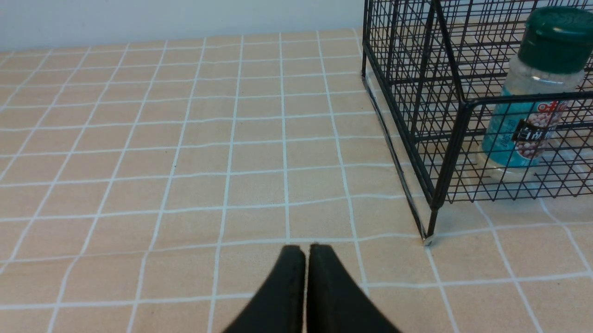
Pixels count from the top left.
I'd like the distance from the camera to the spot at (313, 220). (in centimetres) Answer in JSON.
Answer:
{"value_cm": 30.6}
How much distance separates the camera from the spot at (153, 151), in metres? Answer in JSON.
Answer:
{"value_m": 0.372}
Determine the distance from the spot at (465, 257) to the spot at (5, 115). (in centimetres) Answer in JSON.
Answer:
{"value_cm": 44.8}
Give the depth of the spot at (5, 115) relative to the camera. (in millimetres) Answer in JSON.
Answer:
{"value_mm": 425}
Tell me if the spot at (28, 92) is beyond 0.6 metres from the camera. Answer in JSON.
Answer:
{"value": false}
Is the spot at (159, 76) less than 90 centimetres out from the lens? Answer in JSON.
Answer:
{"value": true}
